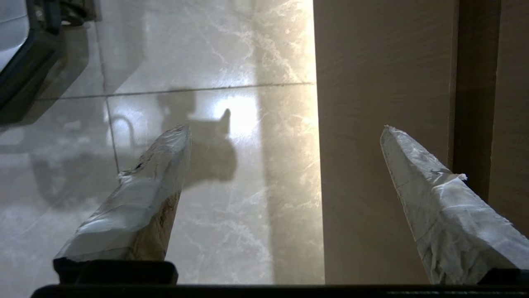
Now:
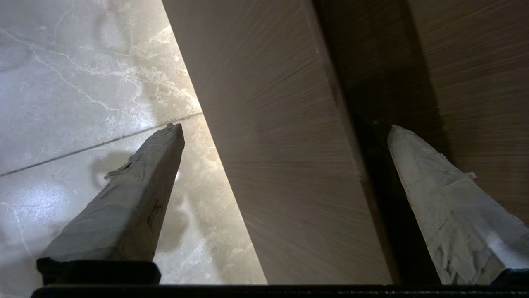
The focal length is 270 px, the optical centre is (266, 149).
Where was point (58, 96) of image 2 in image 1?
[192, 42]
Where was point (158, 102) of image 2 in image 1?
[262, 66]
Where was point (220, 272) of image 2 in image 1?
[270, 218]
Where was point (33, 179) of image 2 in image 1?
[162, 102]
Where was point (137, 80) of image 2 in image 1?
[251, 43]
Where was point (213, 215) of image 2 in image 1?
[278, 170]
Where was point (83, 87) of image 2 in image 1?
[211, 40]
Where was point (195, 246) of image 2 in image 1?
[257, 191]
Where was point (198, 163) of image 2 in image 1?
[279, 125]
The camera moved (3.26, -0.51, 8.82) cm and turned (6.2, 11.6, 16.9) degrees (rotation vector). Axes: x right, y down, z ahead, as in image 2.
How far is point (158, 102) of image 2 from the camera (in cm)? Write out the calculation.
Same point in image 1: (262, 66)
Lens distortion: small
With the camera's turn undone = (262, 66) rotated by (-6.2, -11.6, -16.9) degrees = (188, 107)
Disparity in x = 188 - 158 = 30 px
Pixels from centre = 188 - 266 = -78 px
Depth = (focal length · move right - pixels from centre · move ahead) / disparity = (270 · 3.26 - (-78) · 8.82) / 30 = (880.2 - (-687.96)) / 30 = 1568.16 / 30 = 52.3 cm
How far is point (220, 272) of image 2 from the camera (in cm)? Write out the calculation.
Same point in image 1: (270, 218)
Lens distortion: small
With the camera's turn undone = (270, 218) rotated by (-6.2, -11.6, -16.9) degrees = (240, 255)
Disparity in x = 240 - 220 = 20 px
Pixels from centre = 240 - 266 = -26 px
Depth = (focal length · move right - pixels from centre · move ahead) / disparity = (270 · 3.26 - (-26) · 8.82) / 20 = (880.2 - (-229.32)) / 20 = 1109.52 / 20 = 55.5 cm
